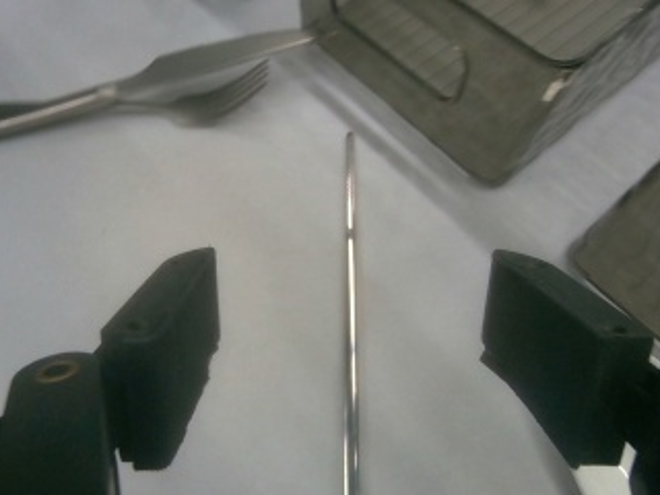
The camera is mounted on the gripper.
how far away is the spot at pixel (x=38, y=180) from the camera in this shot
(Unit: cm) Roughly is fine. 22 cm
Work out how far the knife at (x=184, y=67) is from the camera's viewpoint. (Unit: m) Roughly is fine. 0.23 m
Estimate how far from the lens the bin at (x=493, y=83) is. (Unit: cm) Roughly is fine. 17 cm
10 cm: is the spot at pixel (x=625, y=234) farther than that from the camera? yes
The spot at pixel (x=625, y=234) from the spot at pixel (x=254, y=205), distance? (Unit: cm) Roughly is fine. 15 cm
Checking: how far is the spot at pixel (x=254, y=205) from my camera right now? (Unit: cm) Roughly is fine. 21 cm
